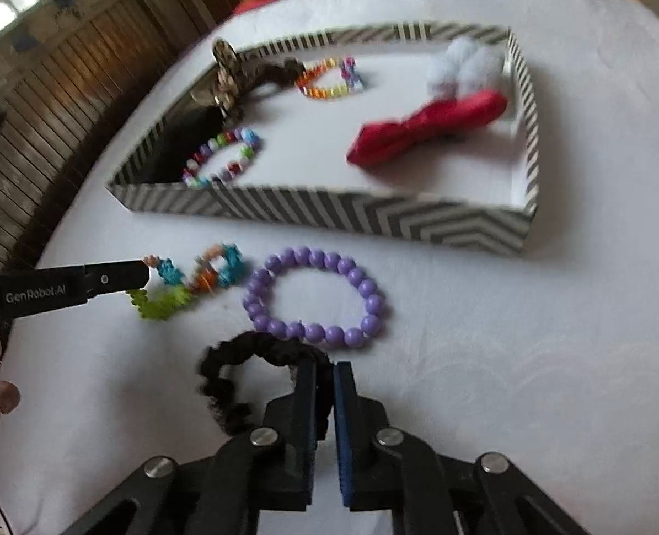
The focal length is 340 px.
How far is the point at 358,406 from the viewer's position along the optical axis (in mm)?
88

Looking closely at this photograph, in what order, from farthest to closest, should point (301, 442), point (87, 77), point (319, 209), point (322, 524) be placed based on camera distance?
point (87, 77) → point (319, 209) → point (322, 524) → point (301, 442)

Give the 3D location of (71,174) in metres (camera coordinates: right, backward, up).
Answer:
(-0.431, -0.431, 0.164)

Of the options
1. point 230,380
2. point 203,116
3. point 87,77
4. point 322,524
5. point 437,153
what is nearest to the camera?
point 322,524

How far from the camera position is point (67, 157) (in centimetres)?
41.9

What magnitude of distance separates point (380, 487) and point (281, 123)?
0.28 metres

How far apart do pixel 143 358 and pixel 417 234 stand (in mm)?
185

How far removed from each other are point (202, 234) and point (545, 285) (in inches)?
8.56

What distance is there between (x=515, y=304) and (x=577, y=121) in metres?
0.17

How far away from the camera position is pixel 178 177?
0.887 ft

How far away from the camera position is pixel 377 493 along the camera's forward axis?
5.9 centimetres

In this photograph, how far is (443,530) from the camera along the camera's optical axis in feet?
0.14

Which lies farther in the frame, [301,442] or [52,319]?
[52,319]

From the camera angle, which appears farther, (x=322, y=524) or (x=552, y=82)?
(x=552, y=82)

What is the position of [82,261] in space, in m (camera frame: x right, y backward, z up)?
(-0.251, -0.277, 0.009)

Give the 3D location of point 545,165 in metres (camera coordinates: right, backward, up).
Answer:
(0.137, -0.176, 0.066)

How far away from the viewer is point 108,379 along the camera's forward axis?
0.19 m

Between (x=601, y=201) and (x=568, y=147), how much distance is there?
4.8cm

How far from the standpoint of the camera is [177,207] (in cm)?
24.0

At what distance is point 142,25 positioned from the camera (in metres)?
0.48

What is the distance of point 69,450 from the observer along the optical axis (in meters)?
0.17

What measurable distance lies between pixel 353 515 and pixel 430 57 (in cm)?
35.5

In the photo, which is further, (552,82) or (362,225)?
(552,82)
